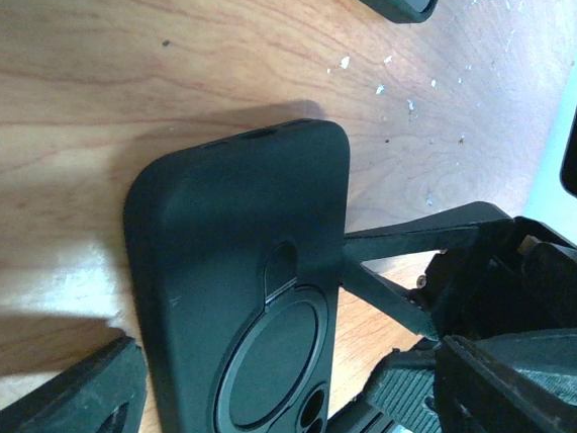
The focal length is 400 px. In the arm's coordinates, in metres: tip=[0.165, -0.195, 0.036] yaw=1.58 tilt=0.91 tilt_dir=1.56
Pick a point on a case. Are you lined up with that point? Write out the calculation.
Case: pixel (236, 275)
Spot straight below the gripper: (233, 327)
Error right in the image ≈ 0.003 m
Error up in the image ≈ 0.016 m
Image right, in the arm's axes = (cos(yaw), sin(yaw)) = (cos(1.58), sin(1.58)) = (-0.009, 1.000)
Image up, in the arm's axes = (-sin(yaw), cos(yaw)) = (-1.000, -0.009)
Move = error right × image right + error up × image up = 0.003 × (-0.009, 1.000) + 0.016 × (-1.000, -0.009) = (-0.016, 0.003) m
New position = tip + move = (0.165, -0.195) + (-0.016, 0.003) = (0.149, -0.192) m
Length of the move = √((-0.016)² + 0.003²) = 0.016 m
Lined up (within 0.02 m)? 0.016 < 0.02, so yes
